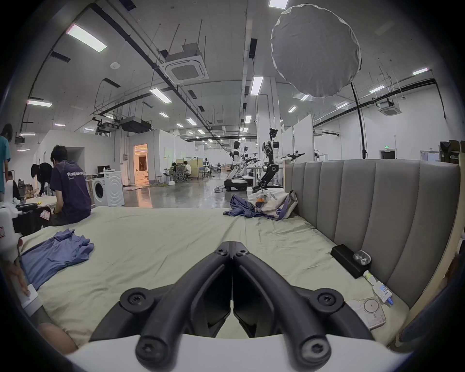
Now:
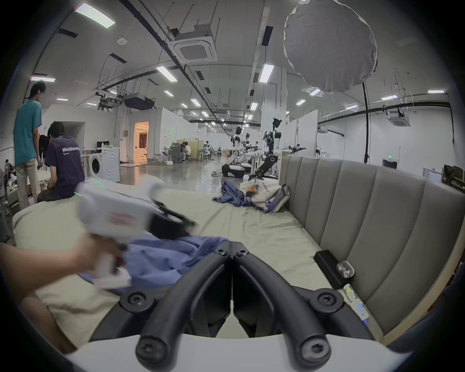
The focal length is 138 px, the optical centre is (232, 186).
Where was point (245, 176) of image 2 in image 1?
[248, 188]
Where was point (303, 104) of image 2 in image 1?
[295, 111]
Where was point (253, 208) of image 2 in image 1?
[264, 218]
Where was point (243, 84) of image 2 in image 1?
[235, 98]
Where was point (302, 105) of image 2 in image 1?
[294, 111]
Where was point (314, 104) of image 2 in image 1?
[306, 108]
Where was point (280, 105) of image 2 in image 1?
[273, 115]
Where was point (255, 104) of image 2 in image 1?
[249, 117]
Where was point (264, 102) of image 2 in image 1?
[258, 114]
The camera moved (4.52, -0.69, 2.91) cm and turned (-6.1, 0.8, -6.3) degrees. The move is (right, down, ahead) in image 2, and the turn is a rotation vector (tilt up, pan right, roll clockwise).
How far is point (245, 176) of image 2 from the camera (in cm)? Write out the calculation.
Match in image 1: (248, 188)
Lens distortion: small
Without the rotation = (248, 188) rotated by (6.1, -0.8, 6.3) degrees = (247, 175)
Parallax in x = 247 - 245 = 2 px, too small to triangulate
Estimated depth ≈ 368.0 cm
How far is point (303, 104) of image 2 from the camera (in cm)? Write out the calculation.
Match in image 1: (295, 111)
Lens distortion: too large to triangulate
Estimated depth ≈ 638.3 cm
